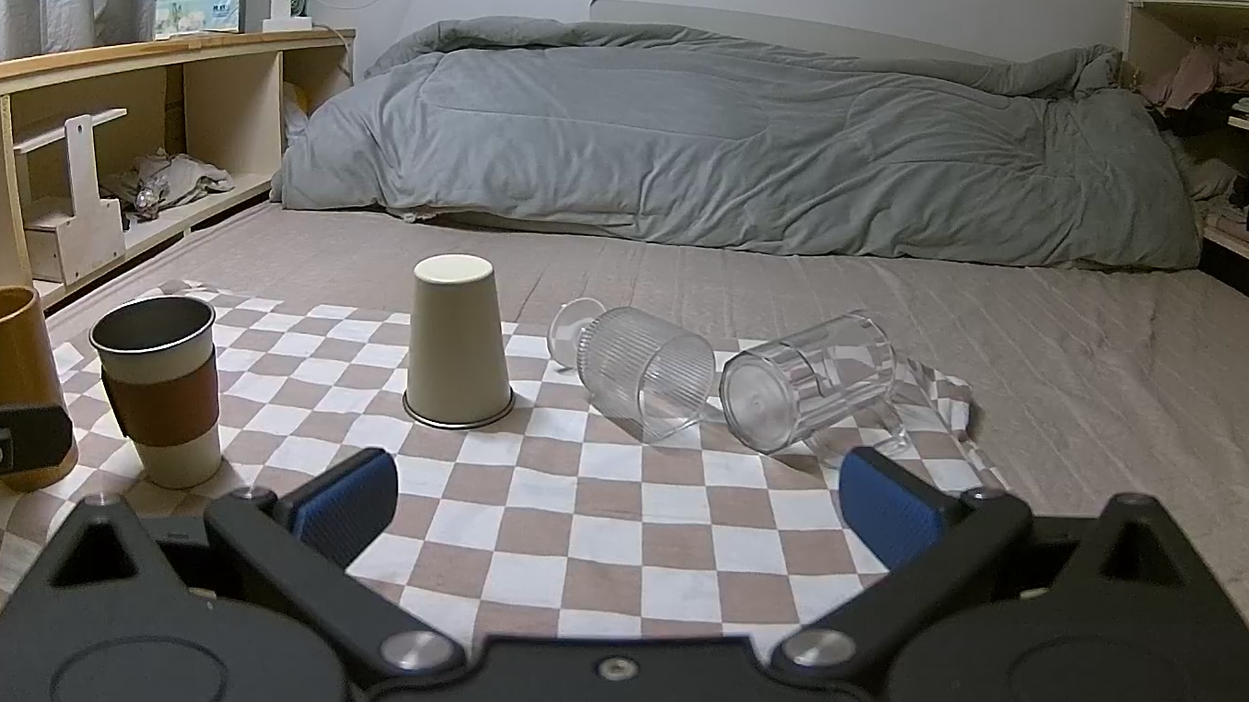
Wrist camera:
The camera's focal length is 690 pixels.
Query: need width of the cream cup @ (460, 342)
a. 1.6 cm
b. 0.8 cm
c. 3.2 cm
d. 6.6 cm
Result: d.
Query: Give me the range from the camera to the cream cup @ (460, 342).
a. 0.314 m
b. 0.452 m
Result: b.
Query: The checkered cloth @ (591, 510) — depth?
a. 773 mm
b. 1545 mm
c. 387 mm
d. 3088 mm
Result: c.
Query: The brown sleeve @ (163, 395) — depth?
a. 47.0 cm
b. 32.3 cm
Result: b.
